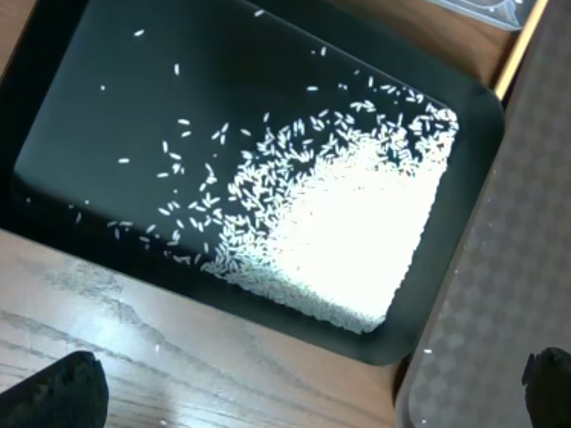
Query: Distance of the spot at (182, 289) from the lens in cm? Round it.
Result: 31 cm.
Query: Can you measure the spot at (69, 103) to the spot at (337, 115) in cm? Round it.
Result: 16 cm.
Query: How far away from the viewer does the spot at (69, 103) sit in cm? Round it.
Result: 30 cm.
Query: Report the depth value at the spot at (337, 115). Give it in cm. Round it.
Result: 33 cm.
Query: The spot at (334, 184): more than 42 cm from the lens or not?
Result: No.
